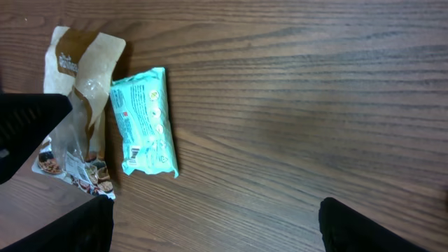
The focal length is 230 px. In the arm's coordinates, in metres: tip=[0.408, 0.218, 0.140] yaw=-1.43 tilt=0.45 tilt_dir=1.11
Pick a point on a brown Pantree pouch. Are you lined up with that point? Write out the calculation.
Brown Pantree pouch: at (82, 54)
Going straight down, the gripper lands at: (276, 136)
Error right in the image: about -0.224 m
Error up in the image: about 0.084 m
Image right, in the arm's axes = (cos(yaw), sin(yaw)) = (cos(-1.43), sin(-1.43)) = (0.140, -0.990)
Image up, in the arm's axes = (-sin(yaw), cos(yaw)) = (0.990, 0.140)
Move = error right * image right + error up * image up = -0.224 * (0.140, -0.990) + 0.084 * (0.990, 0.140) = (0.052, 0.234) m
Target = tip + move = (0.408, 0.218) + (0.052, 0.234) = (0.460, 0.452) m
Distance to move = sqrt(0.052^2 + 0.234^2) = 0.240 m
Lined up (within 0.02 m)? 0.240 >= 0.02, so no
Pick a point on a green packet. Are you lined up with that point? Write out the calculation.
Green packet: at (138, 97)
Going straight down, the gripper lands at: (276, 136)
Error right in the image: about -0.150 m
Error up in the image: about 0.035 m
Image right, in the arm's axes = (cos(yaw), sin(yaw)) = (cos(-1.43), sin(-1.43)) = (0.140, -0.990)
Image up, in the arm's axes = (-sin(yaw), cos(yaw)) = (0.990, 0.140)
Move = error right * image right + error up * image up = -0.150 * (0.140, -0.990) + 0.035 * (0.990, 0.140) = (0.014, 0.153) m
Target = tip + move = (0.408, 0.218) + (0.014, 0.153) = (0.422, 0.371) m
Distance to move = sqrt(0.014^2 + 0.153^2) = 0.154 m
Lined up (within 0.02 m)? 0.154 >= 0.02, so no
